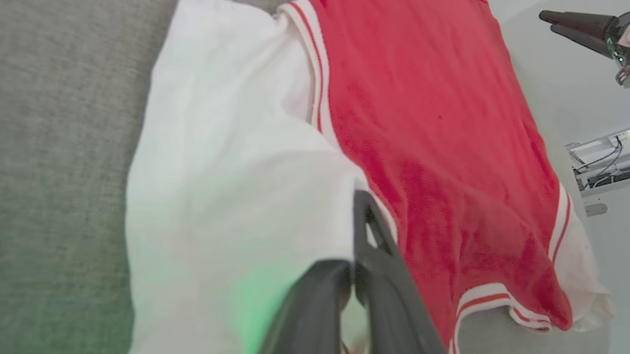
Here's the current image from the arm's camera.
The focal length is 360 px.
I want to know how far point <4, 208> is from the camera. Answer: It's about 10.2 cm away.
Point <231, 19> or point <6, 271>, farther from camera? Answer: That would be point <231, 19>.
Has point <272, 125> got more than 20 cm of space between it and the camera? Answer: no
